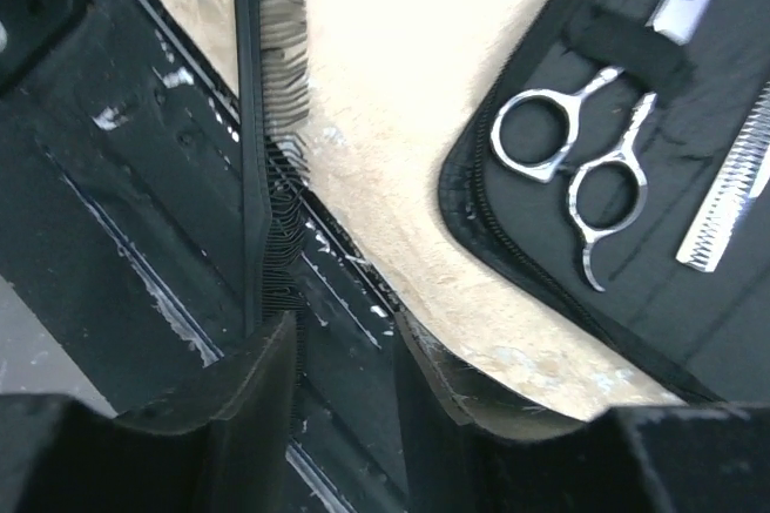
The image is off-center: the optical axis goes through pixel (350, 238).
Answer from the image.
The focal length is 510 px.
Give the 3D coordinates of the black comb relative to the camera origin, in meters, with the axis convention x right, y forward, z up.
-0.028, 0.176, 0.082
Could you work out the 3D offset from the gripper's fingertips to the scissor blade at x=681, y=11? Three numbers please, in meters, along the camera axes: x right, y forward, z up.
0.102, 0.004, 0.095
